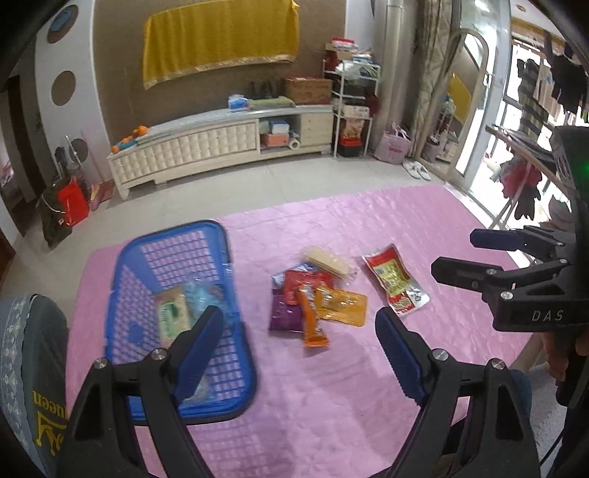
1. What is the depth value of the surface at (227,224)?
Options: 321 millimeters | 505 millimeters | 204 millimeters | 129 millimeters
505 millimeters
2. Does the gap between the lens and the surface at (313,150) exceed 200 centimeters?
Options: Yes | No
No
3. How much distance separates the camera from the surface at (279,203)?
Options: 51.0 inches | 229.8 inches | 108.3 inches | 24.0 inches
51.0 inches
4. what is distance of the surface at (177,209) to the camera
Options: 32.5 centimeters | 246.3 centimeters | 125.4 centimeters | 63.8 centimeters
125.4 centimeters
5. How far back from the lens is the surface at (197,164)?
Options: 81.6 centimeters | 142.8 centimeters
142.8 centimeters
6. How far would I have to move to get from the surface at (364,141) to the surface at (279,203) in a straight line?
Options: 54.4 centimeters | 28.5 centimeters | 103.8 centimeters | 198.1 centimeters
103.8 centimeters
